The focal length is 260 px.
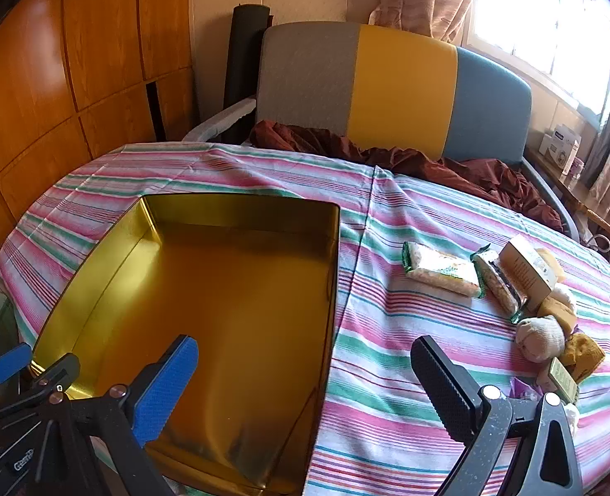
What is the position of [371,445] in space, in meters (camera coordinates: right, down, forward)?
(0.052, 0.150, 0.148)

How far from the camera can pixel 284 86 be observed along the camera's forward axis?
2.766 feet

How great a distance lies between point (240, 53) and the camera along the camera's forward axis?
0.832m

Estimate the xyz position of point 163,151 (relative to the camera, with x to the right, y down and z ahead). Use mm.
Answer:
(-341, -237, 519)

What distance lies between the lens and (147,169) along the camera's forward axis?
1.509ft

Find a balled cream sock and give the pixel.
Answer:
[540,338]

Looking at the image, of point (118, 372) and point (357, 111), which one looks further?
point (357, 111)

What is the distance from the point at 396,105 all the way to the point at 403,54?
0.209 meters

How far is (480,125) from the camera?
712 millimetres

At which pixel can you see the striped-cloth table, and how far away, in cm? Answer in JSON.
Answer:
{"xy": [388, 407], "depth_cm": 17.4}

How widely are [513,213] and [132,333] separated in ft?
2.214

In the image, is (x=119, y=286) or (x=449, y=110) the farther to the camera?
(x=449, y=110)

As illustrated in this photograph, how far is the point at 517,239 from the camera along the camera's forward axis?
0.878ft

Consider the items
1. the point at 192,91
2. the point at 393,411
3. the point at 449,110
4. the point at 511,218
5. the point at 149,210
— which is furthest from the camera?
the point at 192,91

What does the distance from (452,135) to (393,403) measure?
0.942 meters

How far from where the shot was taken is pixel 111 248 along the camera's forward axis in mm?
252

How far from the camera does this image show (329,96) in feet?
2.715

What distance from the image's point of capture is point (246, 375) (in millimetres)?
195

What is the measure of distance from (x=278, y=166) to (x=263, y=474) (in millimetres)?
438

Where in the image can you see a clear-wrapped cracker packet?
(442, 274)
